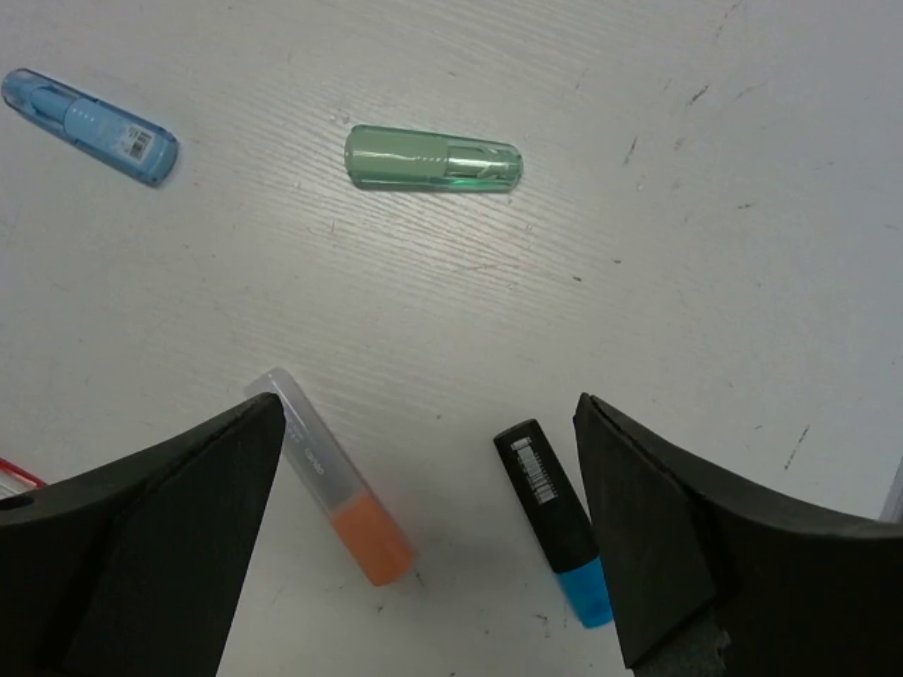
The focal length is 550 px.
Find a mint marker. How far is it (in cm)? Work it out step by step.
Position in the image: (433, 158)
Endpoints: (345, 154), (522, 172)
Span in the image = √((522 - 345)² + (172 - 154)²) = 178 px
True span ≈ 8.5 cm
Depth = focal length · true span / span in the image = 550 · 8.5 / 178 = 26.3 cm
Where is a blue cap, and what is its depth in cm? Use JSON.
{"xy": [586, 594], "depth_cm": 26.8}
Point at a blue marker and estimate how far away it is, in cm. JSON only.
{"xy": [88, 129], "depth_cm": 26.1}
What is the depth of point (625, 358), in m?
0.279
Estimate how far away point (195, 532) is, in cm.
10.0
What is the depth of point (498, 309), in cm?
27.8
